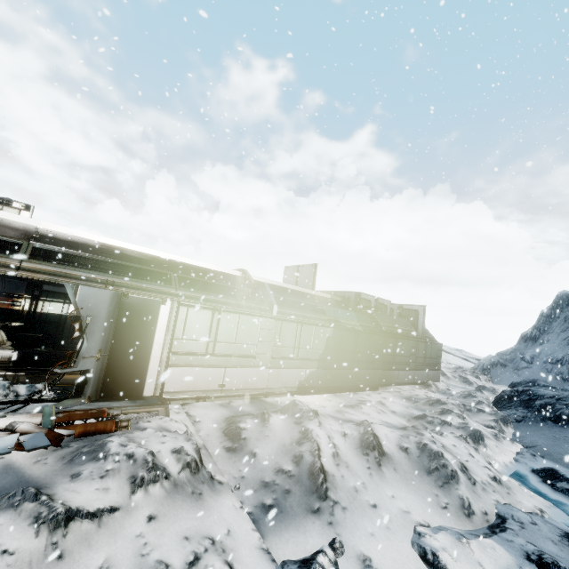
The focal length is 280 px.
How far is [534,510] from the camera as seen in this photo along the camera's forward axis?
6.97 meters

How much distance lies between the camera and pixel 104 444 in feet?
15.7

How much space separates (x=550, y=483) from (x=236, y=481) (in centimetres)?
965

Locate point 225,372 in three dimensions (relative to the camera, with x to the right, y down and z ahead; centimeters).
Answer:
(-191, 285, 918)

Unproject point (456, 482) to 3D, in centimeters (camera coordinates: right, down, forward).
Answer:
(423, 486, 699)

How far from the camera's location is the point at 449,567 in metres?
4.72

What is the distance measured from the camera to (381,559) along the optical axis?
4.70m

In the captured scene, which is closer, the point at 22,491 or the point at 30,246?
the point at 22,491

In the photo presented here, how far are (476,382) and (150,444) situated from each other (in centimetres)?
2549

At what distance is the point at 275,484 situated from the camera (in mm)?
5727

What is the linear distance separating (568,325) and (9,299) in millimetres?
43427

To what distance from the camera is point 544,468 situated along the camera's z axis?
928 cm

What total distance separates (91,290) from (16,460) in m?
3.30

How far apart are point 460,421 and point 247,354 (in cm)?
899

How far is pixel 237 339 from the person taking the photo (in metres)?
9.47

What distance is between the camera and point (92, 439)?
17.8 ft

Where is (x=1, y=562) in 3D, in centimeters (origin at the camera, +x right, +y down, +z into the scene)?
(-305, 299, 306)

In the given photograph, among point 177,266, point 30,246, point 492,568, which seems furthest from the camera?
point 177,266

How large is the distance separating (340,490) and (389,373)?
1044 centimetres

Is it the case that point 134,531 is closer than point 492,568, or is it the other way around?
point 134,531

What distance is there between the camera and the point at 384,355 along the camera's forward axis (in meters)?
14.9

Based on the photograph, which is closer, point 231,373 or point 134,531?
point 134,531

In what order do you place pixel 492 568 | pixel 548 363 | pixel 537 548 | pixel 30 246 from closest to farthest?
1. pixel 492 568
2. pixel 537 548
3. pixel 30 246
4. pixel 548 363
